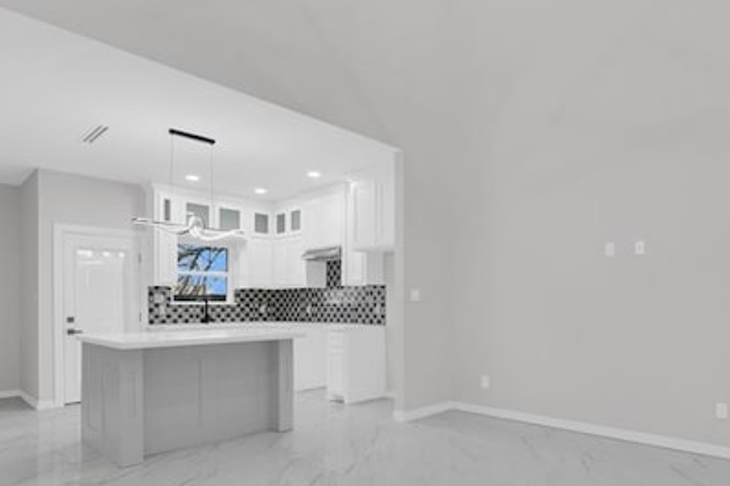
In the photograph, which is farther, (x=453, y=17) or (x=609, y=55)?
(x=453, y=17)

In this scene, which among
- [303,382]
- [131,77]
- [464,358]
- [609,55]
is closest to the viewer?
[131,77]

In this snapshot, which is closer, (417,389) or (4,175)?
(417,389)

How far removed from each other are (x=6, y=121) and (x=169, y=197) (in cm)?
212

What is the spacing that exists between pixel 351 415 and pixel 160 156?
3102mm

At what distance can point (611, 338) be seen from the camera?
4144 mm

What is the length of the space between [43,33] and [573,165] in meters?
3.85

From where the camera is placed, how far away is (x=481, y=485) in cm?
302

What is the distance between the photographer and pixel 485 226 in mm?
5161

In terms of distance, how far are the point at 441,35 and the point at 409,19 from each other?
1.65 ft

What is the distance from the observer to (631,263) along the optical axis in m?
4.09

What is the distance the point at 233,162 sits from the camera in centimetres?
554

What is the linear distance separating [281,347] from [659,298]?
3.10 m

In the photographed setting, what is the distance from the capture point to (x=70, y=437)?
14.3 feet

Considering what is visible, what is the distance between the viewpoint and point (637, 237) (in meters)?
4.08

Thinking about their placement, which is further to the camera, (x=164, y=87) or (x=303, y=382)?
(x=303, y=382)

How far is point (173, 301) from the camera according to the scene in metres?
6.74

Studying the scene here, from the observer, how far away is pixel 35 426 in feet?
15.7

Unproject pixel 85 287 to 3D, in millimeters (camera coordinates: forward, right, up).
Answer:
(6039, -3066, -517)

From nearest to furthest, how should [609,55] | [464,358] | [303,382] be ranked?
[609,55]
[464,358]
[303,382]

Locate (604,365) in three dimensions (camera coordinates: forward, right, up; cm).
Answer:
(417, 201, -103)

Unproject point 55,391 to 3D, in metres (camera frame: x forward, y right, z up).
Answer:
(5.67, -3.24, -1.59)

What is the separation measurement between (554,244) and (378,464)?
2481 millimetres
